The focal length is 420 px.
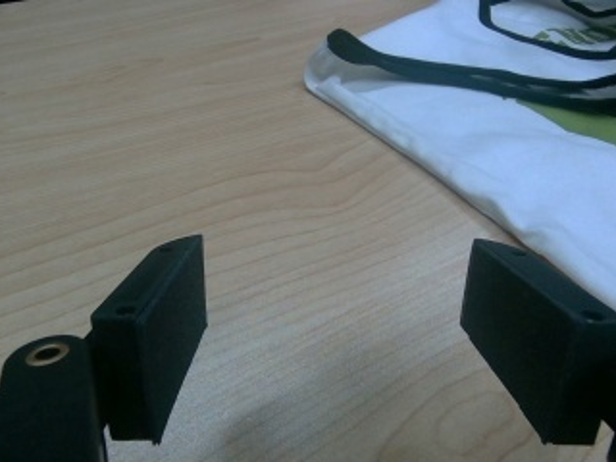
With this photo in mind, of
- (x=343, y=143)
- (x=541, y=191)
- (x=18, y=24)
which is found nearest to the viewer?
(x=541, y=191)

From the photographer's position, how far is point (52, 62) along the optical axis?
0.28 metres

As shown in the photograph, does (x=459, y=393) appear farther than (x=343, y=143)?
No

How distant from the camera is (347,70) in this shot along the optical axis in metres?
0.25

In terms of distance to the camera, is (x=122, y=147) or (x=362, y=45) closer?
(x=122, y=147)

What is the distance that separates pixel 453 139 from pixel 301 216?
8.9 cm

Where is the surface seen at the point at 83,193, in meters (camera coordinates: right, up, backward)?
(-0.102, 0.017, -0.186)

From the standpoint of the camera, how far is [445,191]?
0.600 feet

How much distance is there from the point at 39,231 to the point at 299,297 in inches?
4.46

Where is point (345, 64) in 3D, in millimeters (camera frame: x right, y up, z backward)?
(22, 98, -247)

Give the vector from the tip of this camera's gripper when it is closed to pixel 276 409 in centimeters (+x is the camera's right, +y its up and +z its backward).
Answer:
(-1.5, -4.3, -0.5)

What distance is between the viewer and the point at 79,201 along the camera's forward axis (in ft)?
0.60

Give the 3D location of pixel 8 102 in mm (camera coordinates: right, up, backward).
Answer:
(-181, 78, -246)

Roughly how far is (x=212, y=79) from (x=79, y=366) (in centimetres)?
23.2

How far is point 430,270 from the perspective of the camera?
15.3 centimetres

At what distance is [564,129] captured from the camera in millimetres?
210

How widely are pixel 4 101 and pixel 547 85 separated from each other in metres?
0.32

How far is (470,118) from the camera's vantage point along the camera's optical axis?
21.9 cm

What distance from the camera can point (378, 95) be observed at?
0.24 metres

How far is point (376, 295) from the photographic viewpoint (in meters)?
0.14

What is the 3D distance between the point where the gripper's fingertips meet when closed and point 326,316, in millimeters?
33

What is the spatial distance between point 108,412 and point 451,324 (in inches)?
4.15

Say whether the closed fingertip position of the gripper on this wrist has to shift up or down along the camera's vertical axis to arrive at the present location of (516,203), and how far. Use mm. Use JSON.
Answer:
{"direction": "up", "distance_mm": 19}

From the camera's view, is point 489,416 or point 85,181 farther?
point 85,181

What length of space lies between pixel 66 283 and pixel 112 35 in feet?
0.81

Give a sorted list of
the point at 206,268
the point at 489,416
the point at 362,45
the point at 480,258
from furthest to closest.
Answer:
1. the point at 362,45
2. the point at 206,268
3. the point at 489,416
4. the point at 480,258

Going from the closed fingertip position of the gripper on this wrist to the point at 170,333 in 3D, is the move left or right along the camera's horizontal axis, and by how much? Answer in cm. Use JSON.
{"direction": "left", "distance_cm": 3.2}
